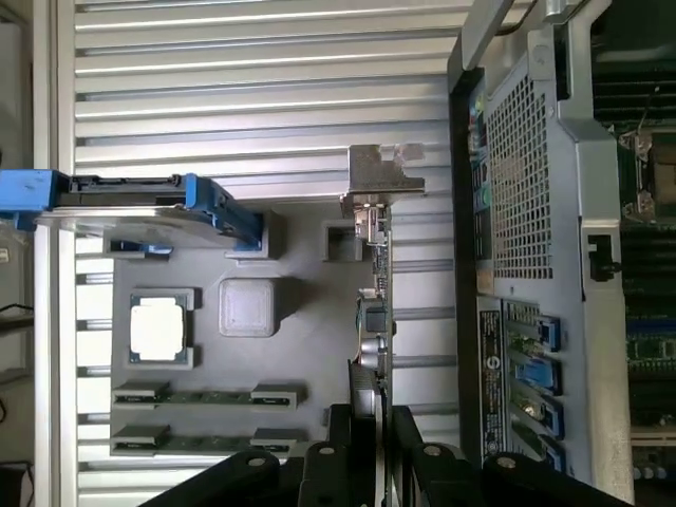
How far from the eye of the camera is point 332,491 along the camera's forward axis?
0.084m

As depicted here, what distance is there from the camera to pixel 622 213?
31.9 cm

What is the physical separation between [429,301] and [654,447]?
198 mm

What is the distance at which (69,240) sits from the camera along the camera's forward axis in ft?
1.162

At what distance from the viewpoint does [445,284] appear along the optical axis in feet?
1.102

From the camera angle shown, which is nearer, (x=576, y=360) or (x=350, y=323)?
(x=576, y=360)

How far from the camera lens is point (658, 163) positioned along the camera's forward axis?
0.320 metres

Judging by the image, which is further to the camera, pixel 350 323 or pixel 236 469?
pixel 350 323

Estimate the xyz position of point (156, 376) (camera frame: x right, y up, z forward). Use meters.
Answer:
(-0.146, -0.096, 0.334)

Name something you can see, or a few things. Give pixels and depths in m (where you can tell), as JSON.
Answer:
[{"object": "gpu", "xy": [375, 306]}, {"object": "processor chip", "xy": [160, 322], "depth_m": 0.325}]

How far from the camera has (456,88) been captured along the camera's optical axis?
1.042 ft

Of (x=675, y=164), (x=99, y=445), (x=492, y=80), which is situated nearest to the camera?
(x=492, y=80)

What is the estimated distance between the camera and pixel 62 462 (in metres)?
0.348

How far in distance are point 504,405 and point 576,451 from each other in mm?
135

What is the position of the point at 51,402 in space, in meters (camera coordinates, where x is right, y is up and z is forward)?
(-0.242, -0.122, 0.347)

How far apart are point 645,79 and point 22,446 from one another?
1534 millimetres

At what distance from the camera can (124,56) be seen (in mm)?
361

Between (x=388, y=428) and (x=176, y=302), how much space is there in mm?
247
